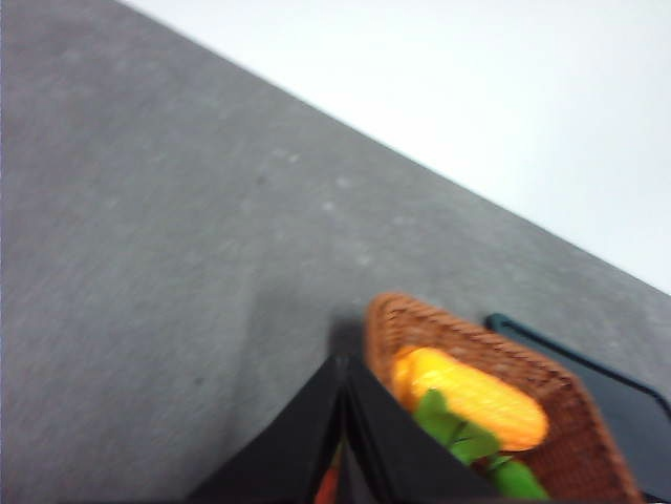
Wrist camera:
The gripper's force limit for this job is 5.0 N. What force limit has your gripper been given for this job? My gripper's force limit is 5.0 N.
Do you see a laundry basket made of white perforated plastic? No, there isn't one.
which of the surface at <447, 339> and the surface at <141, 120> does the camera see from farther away The surface at <141, 120>, it's more distant.
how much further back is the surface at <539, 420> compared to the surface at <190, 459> 0.091 m.
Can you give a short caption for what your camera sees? A brown basket holding yellow and green items sits on a speckled grey surface.
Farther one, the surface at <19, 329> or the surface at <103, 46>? I'd go with the surface at <103, 46>.
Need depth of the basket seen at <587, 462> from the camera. Estimated at 0.331 m.
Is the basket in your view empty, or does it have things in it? The basket has things in it.
